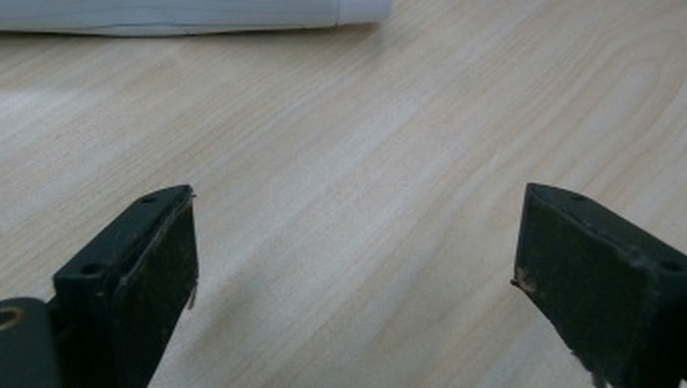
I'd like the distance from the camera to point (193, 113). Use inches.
5.7

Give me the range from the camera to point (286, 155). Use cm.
14.0

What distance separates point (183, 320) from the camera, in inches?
4.5

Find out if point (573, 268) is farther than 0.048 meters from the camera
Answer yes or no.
yes

